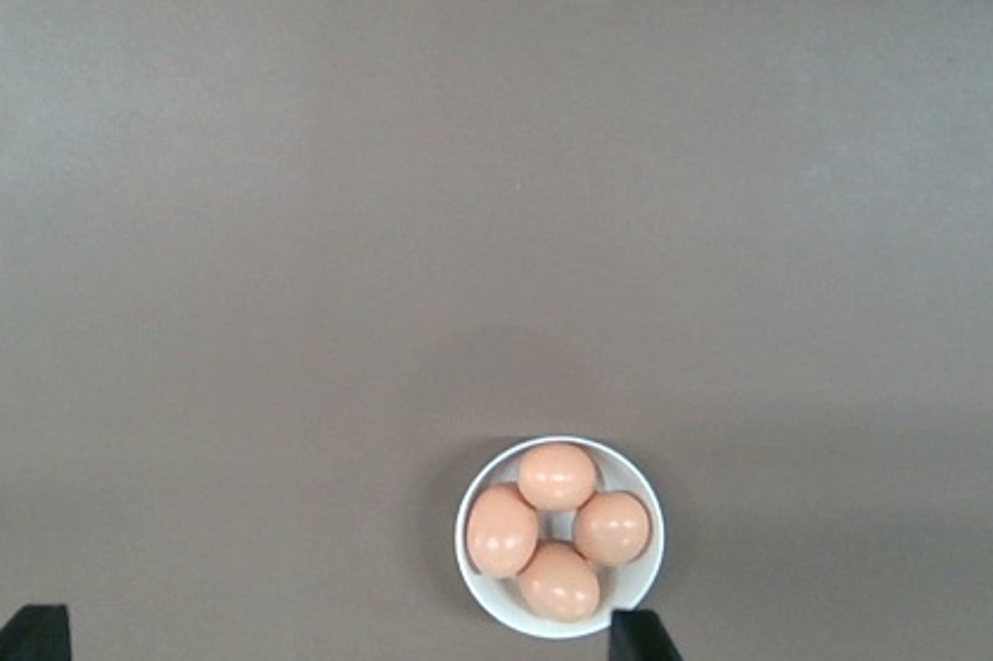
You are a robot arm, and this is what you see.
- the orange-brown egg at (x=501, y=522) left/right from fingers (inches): right: 2.6
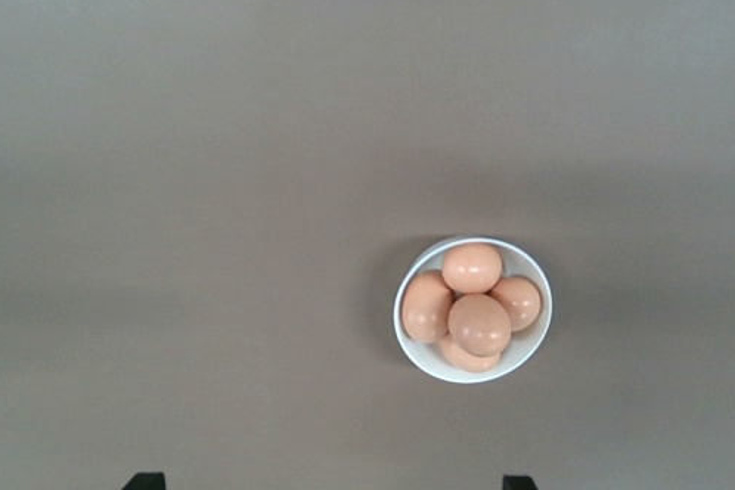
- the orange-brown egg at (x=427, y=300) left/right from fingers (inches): right: 2.0
